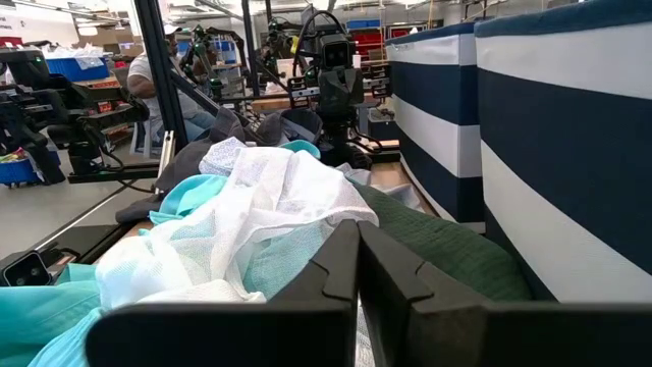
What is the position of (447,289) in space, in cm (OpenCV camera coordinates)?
(2.4, 2.0, 6.5)

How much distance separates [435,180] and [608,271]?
1.061 feet

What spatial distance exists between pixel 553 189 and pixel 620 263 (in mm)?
55

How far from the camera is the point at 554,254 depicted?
0.680 feet

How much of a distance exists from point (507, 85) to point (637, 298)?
0.486 ft

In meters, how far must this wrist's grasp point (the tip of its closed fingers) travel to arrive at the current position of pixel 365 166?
0.60

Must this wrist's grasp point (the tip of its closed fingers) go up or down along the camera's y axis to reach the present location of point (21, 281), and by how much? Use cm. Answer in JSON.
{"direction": "down", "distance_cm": 9.0}

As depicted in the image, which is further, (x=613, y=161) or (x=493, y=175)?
(x=493, y=175)

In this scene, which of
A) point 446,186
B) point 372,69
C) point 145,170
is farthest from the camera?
point 145,170

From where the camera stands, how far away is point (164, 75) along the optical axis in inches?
28.45

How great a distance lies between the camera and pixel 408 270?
72 millimetres

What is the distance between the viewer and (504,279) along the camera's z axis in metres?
0.24

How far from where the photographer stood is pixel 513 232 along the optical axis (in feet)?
0.87

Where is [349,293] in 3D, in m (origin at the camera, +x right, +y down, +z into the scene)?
(0.005, 0.021, 0.063)

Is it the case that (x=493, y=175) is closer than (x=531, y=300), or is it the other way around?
(x=531, y=300)

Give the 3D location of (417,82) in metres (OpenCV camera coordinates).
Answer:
(0.134, -0.150, 0.484)

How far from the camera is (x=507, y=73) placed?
8.97 inches

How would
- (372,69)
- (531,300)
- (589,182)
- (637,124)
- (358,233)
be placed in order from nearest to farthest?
1. (358,233)
2. (637,124)
3. (589,182)
4. (531,300)
5. (372,69)

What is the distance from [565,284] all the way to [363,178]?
37.2 cm

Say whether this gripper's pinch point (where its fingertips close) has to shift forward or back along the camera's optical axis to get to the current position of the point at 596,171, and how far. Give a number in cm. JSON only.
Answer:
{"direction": "forward", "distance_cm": 4.6}

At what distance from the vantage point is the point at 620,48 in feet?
0.41

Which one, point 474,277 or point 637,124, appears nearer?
point 637,124

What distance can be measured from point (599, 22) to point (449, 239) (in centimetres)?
18.0

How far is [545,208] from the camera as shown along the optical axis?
20.8cm

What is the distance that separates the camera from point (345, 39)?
0.56m

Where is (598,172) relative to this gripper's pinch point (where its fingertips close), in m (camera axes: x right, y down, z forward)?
(0.117, -0.024, 0.045)

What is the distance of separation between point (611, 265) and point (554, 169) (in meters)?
0.06
